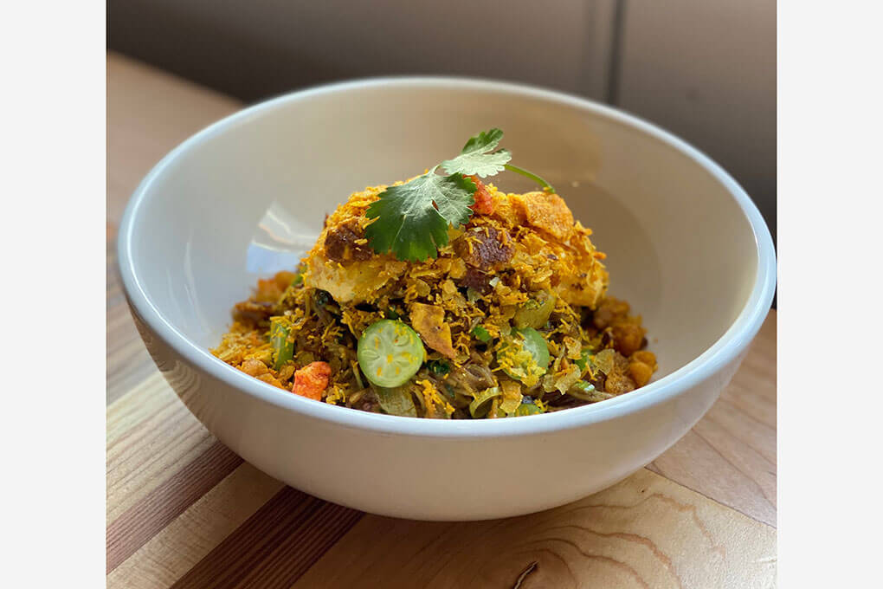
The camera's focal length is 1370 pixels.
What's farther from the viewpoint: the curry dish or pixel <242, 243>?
Pixel <242, 243>
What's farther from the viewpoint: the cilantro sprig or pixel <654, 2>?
Pixel <654, 2>
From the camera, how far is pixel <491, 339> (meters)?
Approximately 0.401 m
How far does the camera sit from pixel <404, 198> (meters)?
Approximately 0.393 m
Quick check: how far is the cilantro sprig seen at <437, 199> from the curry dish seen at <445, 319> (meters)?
Approximately 0.034 m
